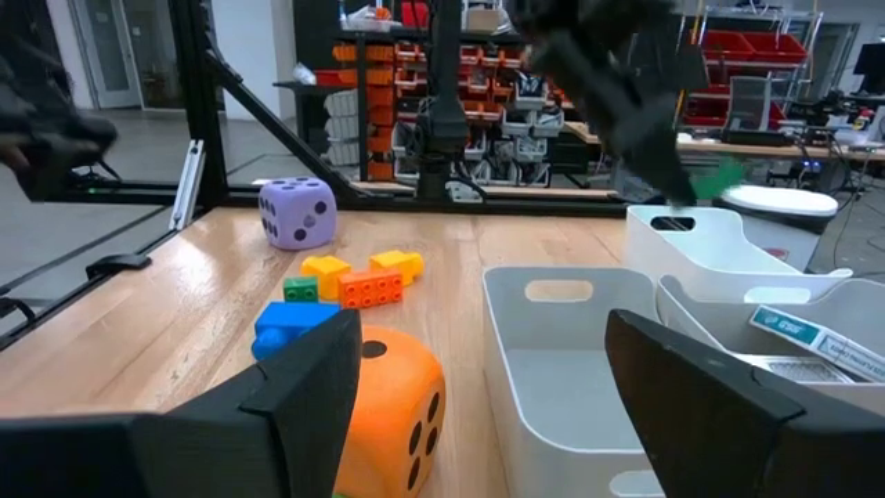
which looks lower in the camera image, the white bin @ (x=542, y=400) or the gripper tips the white bin @ (x=542, y=400)
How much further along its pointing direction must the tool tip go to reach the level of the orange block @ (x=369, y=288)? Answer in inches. 12.3 inches
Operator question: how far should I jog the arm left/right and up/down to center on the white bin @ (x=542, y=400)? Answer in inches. 2.5 inches to the right / 6.5 inches down
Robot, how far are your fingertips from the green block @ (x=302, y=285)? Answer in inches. 13.5 inches
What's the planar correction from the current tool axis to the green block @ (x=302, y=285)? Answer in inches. 5.7 inches to the left / 4.8 inches down
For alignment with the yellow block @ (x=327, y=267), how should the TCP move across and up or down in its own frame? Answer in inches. 5.1 inches to the left / 4.6 inches down
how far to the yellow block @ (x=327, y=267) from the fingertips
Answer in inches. 14.3 inches
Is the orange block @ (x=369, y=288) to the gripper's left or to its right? left
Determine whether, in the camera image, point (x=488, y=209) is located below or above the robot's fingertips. above
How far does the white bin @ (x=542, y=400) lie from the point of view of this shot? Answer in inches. 13.2 inches
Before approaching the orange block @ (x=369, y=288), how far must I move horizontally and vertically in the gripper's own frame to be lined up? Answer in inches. 3.4 inches to the left / 5.4 inches down
